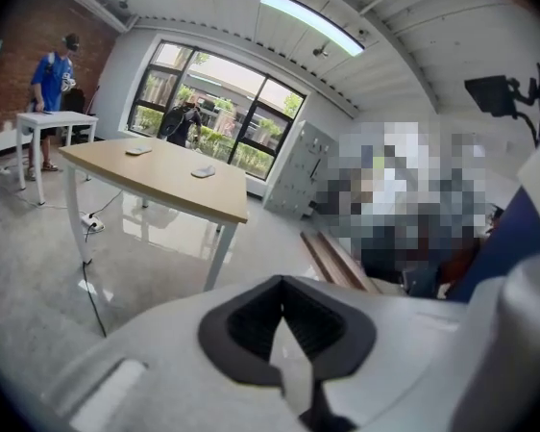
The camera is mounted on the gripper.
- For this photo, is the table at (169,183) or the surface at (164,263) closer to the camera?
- The closer one is the table at (169,183).
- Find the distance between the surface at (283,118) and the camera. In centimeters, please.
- Looks like 254.7 cm.
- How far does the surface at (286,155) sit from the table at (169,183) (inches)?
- It comes to 85.8 in.
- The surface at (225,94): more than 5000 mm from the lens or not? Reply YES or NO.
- NO.
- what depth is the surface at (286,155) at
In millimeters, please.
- It's about 2356 mm away.
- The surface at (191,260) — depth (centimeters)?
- Approximately 106.9 cm.
